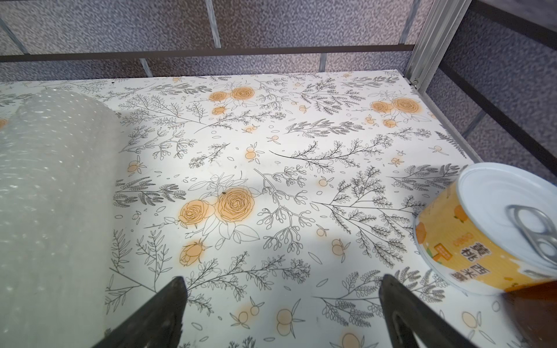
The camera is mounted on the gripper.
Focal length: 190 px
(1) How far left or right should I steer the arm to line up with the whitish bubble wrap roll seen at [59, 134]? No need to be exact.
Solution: 19 centimeters left.
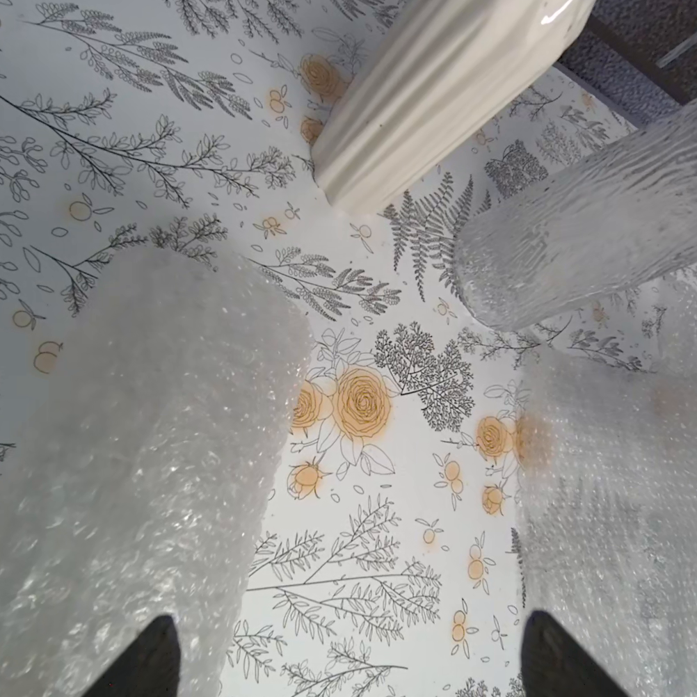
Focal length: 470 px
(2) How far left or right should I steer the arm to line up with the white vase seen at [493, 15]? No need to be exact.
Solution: 5 centimeters right.
